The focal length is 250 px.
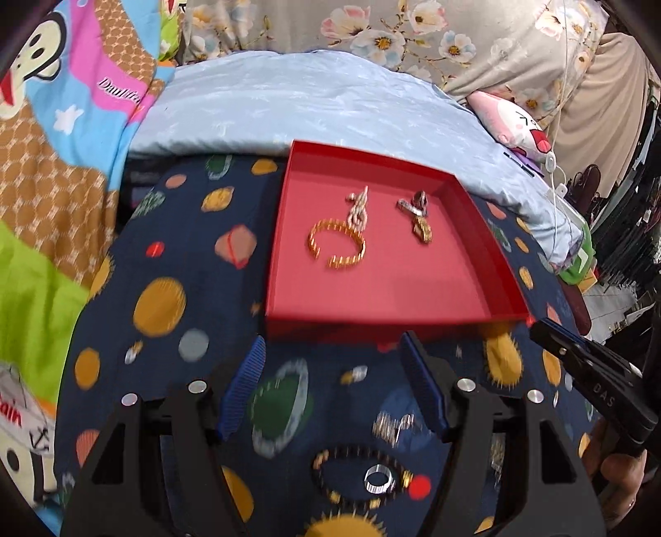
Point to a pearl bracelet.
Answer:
(358, 209)

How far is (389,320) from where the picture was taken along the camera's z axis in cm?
16.1

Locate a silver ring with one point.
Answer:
(378, 479)

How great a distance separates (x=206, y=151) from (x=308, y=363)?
1.007 feet

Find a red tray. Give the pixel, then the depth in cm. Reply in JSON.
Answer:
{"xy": [388, 302], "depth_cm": 23.1}

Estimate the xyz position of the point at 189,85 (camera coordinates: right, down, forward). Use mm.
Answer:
(-342, -442, 422)

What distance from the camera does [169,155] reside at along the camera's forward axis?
28.7cm

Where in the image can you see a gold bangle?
(337, 245)

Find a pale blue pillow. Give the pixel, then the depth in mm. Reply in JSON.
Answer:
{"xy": [289, 108], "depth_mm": 391}

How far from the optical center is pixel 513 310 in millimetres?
212

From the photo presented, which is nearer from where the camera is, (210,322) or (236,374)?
(236,374)

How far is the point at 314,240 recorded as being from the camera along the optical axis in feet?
0.84

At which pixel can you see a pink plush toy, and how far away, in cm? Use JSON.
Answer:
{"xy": [512, 124], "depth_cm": 67.7}

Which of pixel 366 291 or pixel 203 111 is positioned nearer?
pixel 366 291

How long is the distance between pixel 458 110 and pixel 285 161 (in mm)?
932

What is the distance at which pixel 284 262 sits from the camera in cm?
23.2

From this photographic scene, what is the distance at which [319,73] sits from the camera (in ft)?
2.13

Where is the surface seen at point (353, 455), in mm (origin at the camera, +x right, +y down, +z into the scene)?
(16, 133, 145)

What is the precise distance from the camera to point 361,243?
0.860ft

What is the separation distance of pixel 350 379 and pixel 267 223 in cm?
17.5

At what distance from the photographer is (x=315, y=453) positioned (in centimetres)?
14.2

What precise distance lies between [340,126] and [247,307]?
0.34m

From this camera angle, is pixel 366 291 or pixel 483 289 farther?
pixel 483 289
